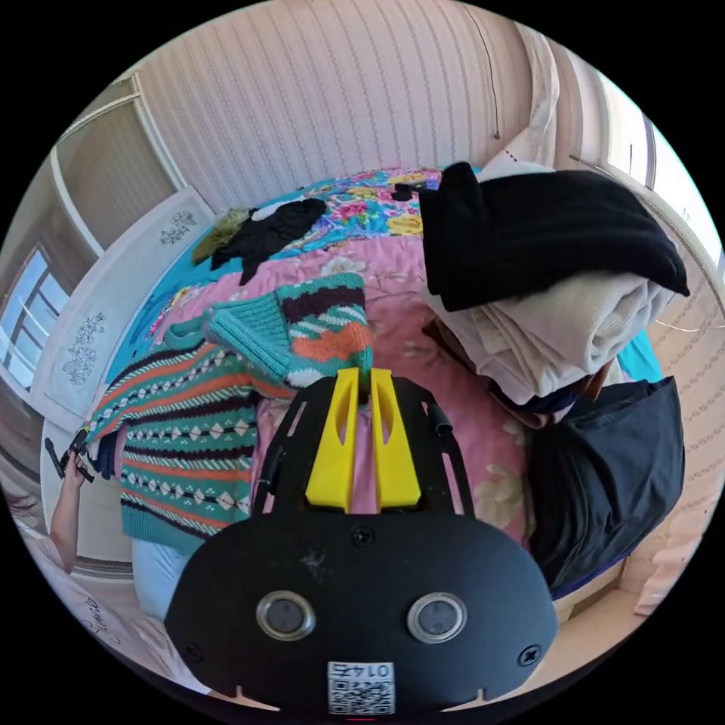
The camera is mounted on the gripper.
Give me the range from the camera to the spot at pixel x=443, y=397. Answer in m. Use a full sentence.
In camera coordinates, the spot at pixel x=443, y=397 has a depth of 0.34 metres.
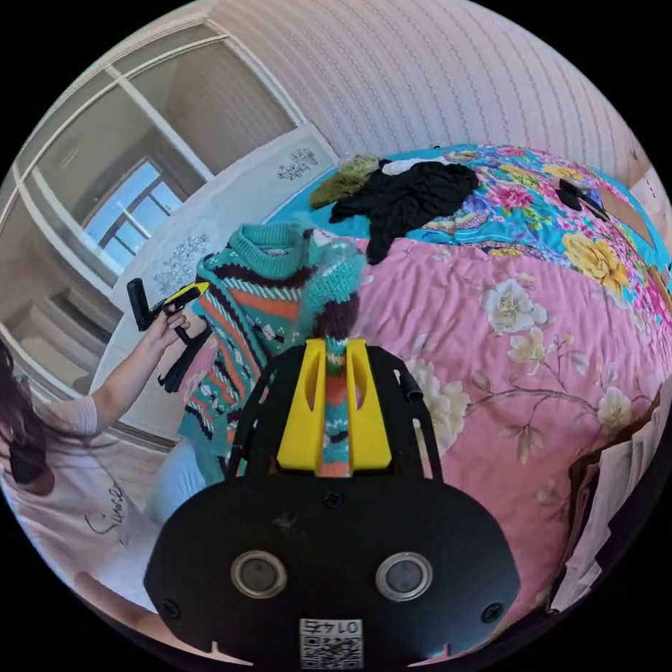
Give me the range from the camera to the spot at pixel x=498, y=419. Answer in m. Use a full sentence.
In camera coordinates, the spot at pixel x=498, y=419 has a depth of 0.23 metres.
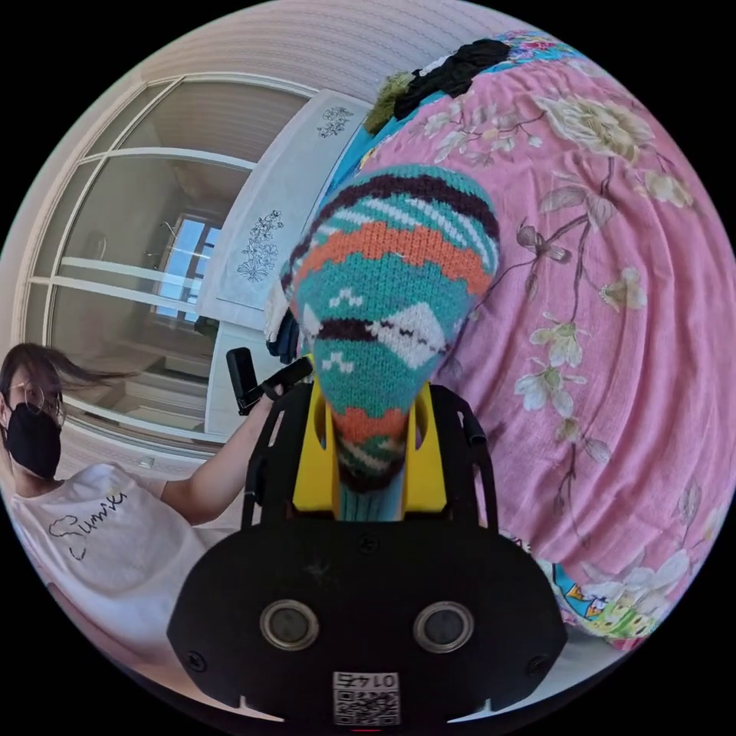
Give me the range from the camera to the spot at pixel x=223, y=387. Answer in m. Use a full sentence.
In camera coordinates, the spot at pixel x=223, y=387 has a depth of 1.26 metres.
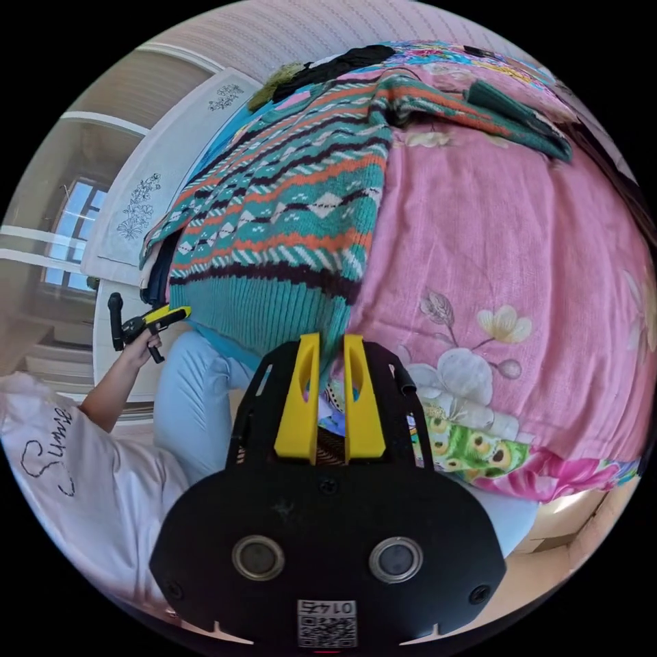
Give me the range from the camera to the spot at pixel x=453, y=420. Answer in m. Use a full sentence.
In camera coordinates, the spot at pixel x=453, y=420 has a depth of 0.14 metres.
